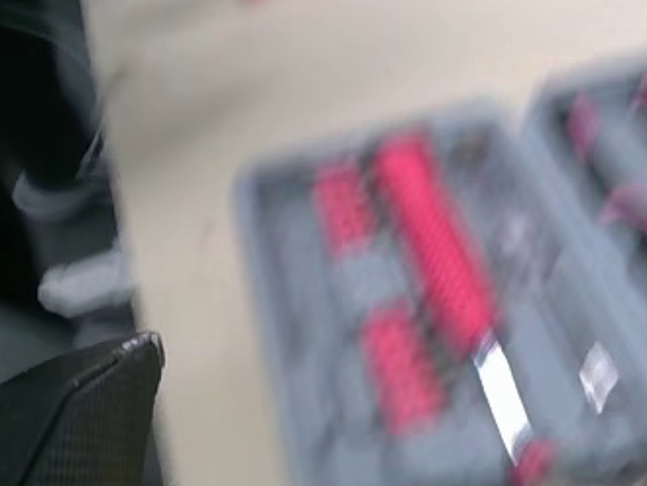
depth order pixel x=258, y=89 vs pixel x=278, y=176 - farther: pixel x=258, y=89
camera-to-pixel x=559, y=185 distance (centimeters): 30
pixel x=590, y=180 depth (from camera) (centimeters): 30
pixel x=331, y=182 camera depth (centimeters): 32
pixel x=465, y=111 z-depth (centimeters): 33
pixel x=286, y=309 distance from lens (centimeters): 29
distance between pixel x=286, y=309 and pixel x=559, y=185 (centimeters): 12
